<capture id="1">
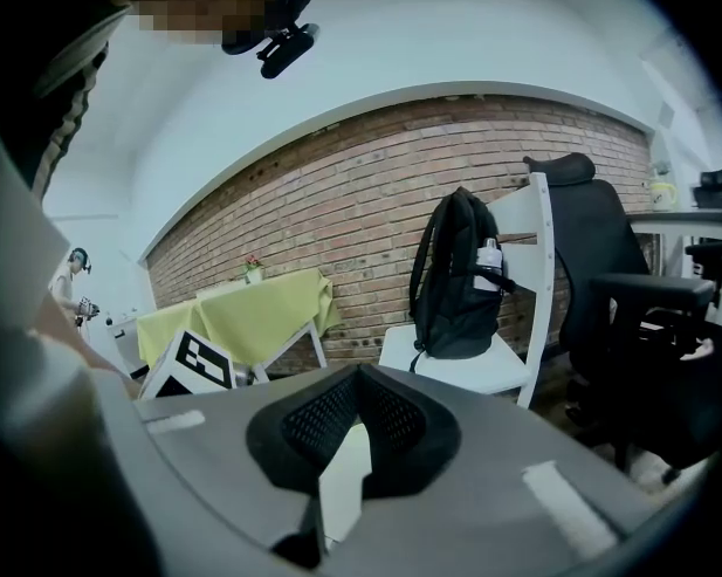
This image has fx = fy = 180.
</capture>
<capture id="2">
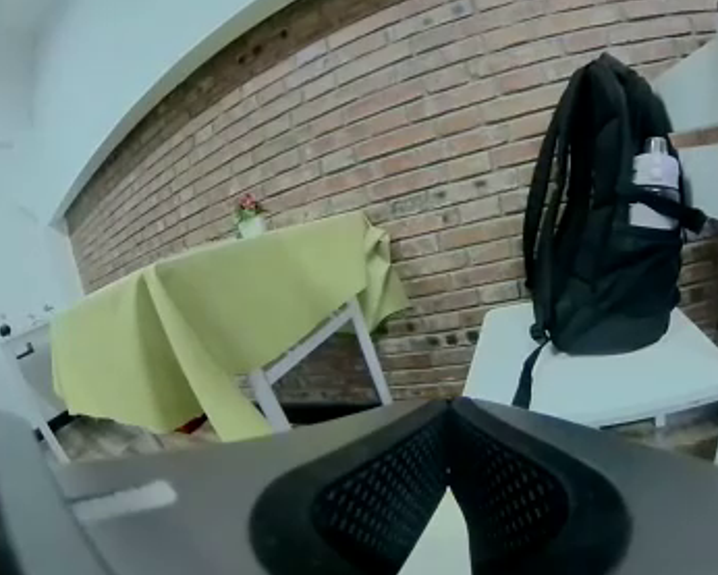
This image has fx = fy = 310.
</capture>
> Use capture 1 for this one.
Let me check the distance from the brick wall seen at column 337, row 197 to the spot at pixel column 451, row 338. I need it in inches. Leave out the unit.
29.3
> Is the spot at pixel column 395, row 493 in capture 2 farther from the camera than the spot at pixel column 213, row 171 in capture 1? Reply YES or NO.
NO
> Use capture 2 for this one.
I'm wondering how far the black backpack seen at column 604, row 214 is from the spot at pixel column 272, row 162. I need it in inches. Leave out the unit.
37.7
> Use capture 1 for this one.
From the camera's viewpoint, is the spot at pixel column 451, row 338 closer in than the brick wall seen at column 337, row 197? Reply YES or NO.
YES
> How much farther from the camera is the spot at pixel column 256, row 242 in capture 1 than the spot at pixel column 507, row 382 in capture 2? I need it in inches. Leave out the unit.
19.2
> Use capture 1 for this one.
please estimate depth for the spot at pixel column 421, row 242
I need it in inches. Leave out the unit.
25.4
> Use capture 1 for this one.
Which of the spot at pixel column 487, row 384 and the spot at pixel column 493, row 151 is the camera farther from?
spot at pixel column 493, row 151
